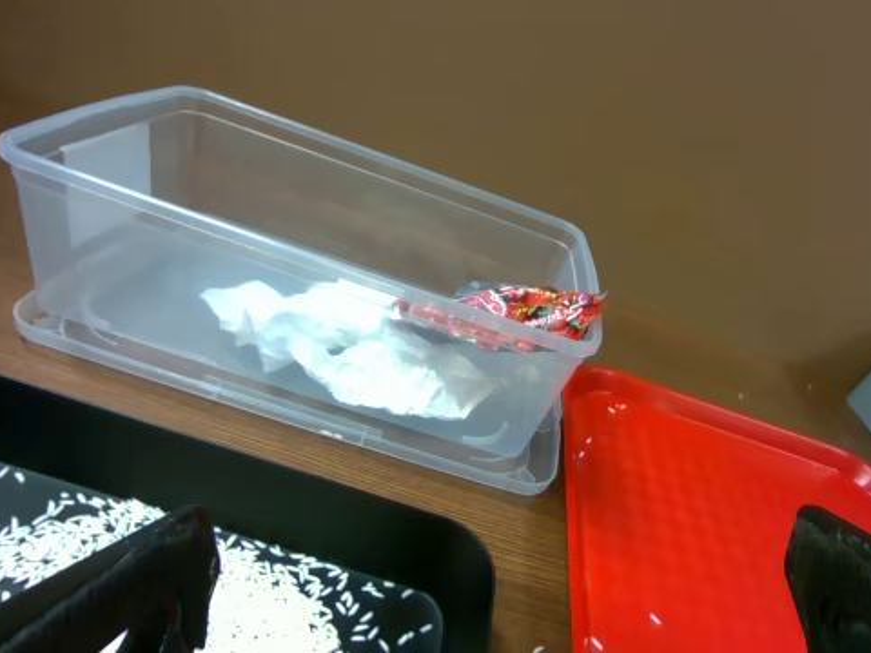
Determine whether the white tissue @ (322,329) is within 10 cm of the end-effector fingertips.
nope
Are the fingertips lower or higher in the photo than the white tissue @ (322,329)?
lower
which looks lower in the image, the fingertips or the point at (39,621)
the point at (39,621)
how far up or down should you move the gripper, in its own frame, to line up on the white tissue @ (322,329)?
down: 6.7 cm
